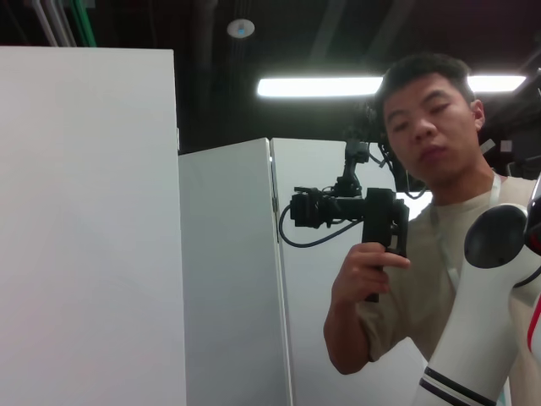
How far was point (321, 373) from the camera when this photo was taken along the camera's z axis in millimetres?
1299

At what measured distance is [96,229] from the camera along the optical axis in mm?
834

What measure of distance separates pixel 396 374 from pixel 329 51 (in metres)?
3.38

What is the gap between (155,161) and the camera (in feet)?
2.91

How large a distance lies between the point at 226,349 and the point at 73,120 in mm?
738

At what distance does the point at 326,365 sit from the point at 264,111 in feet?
13.06

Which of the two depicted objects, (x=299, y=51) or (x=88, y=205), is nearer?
(x=88, y=205)

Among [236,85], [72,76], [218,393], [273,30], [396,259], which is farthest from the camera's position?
[236,85]

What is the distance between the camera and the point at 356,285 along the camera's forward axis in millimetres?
754

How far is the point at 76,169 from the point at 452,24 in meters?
3.76

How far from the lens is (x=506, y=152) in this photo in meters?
1.20

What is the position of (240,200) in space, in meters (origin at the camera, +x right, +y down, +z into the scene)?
(-0.070, -0.015, 1.449)

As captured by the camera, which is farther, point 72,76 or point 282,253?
point 282,253

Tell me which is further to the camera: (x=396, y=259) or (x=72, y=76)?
(x=72, y=76)

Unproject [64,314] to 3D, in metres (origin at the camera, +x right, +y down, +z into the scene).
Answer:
(-0.305, 0.166, 0.790)

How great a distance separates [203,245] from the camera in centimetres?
144.9

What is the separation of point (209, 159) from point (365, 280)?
86.6 centimetres

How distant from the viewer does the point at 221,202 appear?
146.5 centimetres

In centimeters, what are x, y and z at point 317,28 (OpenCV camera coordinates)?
(39.6, -134.5, 393.2)

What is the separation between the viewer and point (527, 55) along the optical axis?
441.5 cm

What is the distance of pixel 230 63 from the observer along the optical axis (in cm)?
435.8

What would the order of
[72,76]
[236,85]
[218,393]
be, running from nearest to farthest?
[72,76], [218,393], [236,85]

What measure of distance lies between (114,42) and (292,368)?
307.6 cm
